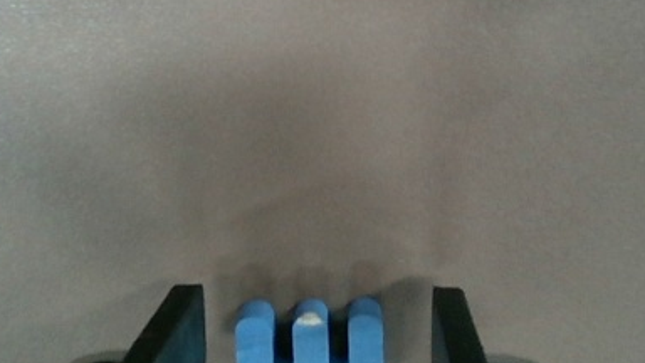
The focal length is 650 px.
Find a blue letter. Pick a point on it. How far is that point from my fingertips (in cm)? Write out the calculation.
Where the fingertips would meet: at (315, 342), depth ≈ 16.4 cm
Blue letter: at (309, 350), depth ≈ 16.0 cm
Ahead = object depth − fingertip depth = 16.0 − 16.4 = -0.4 cm
Right of the fingertips ≈ -0.1 cm
Down from the fingertips ≈ 0.0 cm
Straight-line distance = √(ahead² + right² + down²) = √((-0.4)² + (-0.1)² + 0.0²) = 0.4 cm
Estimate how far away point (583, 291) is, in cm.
16.6
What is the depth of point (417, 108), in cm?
15.5
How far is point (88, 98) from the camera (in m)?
0.15
